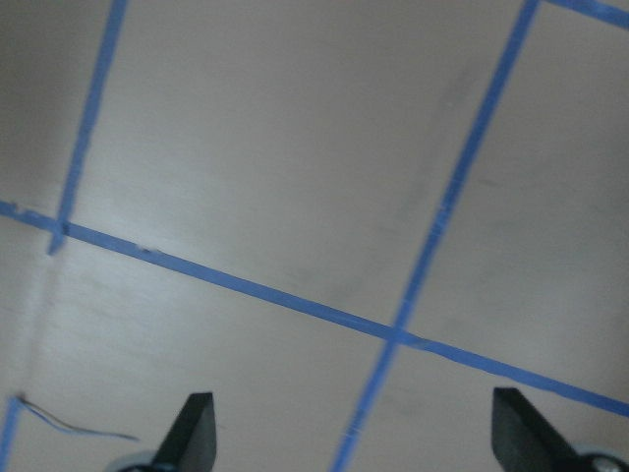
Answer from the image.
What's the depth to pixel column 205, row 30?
About 28.9 cm
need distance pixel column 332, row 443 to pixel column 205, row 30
About 30.1 cm
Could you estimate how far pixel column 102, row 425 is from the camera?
About 34.4 cm
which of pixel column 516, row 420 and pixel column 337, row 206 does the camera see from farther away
Pixel column 337, row 206
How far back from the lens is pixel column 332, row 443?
About 34.1 cm
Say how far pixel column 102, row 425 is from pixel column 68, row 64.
About 25.9 cm
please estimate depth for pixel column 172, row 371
About 33.4 cm
